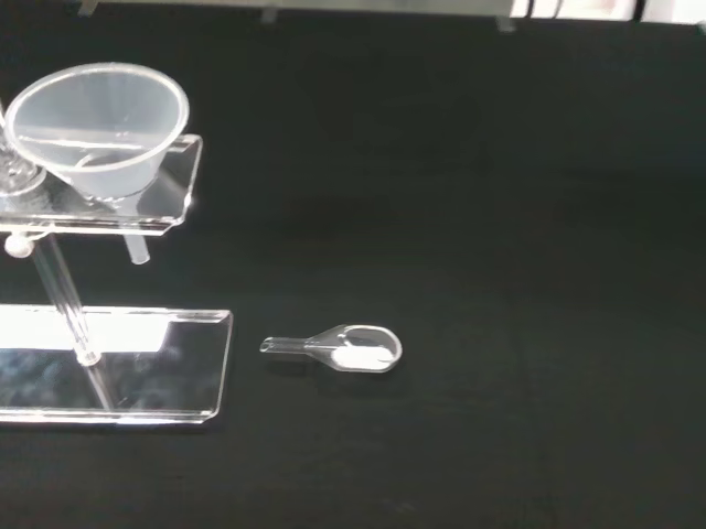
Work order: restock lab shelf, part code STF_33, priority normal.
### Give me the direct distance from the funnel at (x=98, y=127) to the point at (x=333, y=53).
approx 49.6 centimetres

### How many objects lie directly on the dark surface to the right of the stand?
Just one.

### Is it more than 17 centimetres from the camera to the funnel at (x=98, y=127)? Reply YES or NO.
YES.

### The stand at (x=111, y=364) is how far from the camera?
About 50.2 centimetres.

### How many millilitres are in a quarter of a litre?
A quarter of a litre is 250 millilitres.

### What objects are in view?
A clear plastic stand, a translucent funnel, a small clear scoop-like piece and a dark surface are in view.

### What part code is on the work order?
The part code is STF_33.

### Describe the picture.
A clear two-level stand holding a translucent funnel sits at the left of a dark surface, with a small clear scoop-like piece lying beside it.

